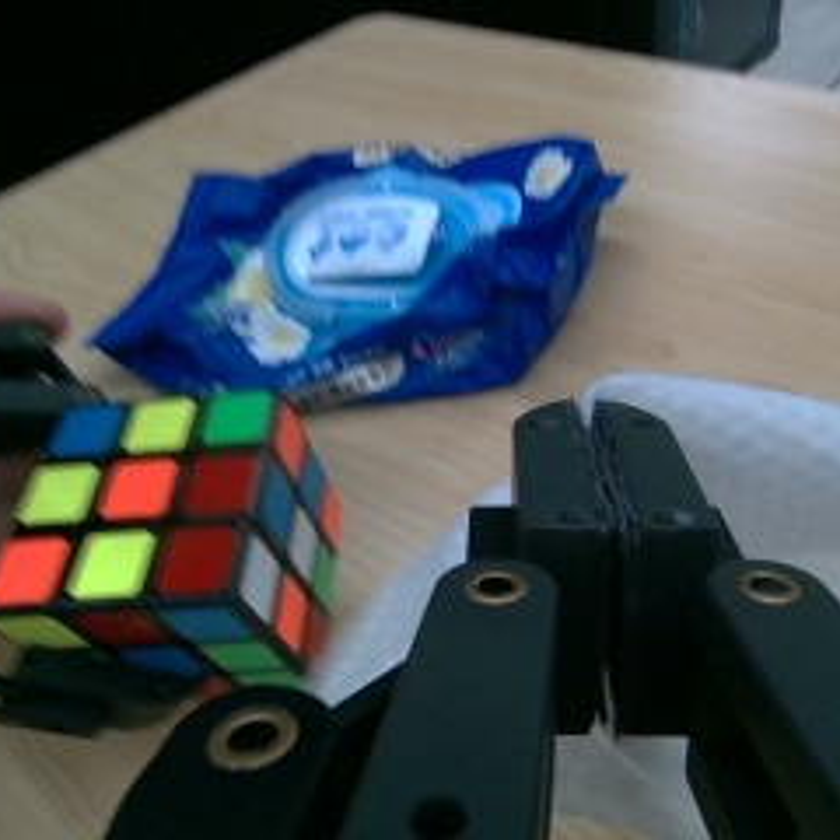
Give me the width of the colour-scrambled puzzle cube at column 162, row 568, please.
Somewhere near 74 mm.
Check which of the colour-scrambled puzzle cube at column 162, row 568 and the wipe at column 369, row 278 is farther from the camera.
The more distant is the wipe.
